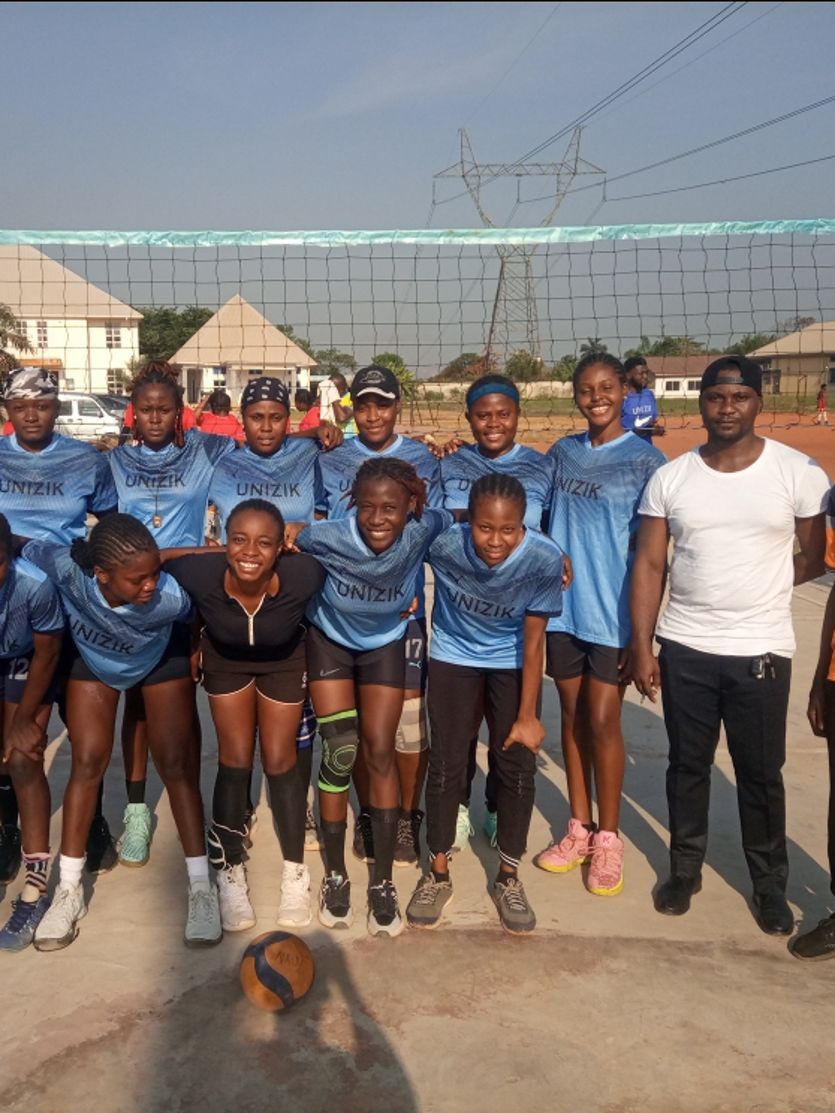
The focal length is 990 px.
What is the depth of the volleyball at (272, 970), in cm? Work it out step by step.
Edge pixels: (276, 930), (276, 1011)
Physical span ≈ 25.0 cm
Apparent span = 1011 − 930 = 81 px
Depth = focal length × physical span ÷ apparent span = 990 × 25.0 ÷ 81 = 305.6 cm
